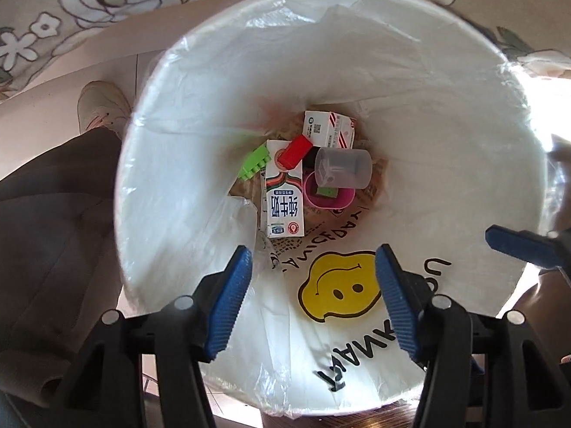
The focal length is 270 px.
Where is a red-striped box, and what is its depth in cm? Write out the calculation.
Location: (330, 128)
Edge pixels: (303, 127), (354, 132)
Size in pixels = sqrt((354 - 303)**2 + (132 - 127)**2) = 51 px
Actual size ~ 6.4 cm
Distance from the camera = focal length * actual size / size in pixels = 270 * 6.4 / 51 = 33.9 cm
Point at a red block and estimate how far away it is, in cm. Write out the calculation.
Location: (295, 150)
Edge pixels: (281, 168), (307, 138)
Size in pixels = sqrt((307 - 281)**2 + (168 - 138)**2) = 40 px
Actual size ~ 4.7 cm
Distance from the camera = focal length * actual size / size in pixels = 270 * 4.7 / 40 = 31.7 cm
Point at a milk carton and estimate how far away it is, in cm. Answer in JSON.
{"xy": [282, 201], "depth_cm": 31.9}
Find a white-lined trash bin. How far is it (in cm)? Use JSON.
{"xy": [174, 166], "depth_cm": 11.2}
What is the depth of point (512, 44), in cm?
8.5
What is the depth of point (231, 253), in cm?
17.5
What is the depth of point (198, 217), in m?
0.152
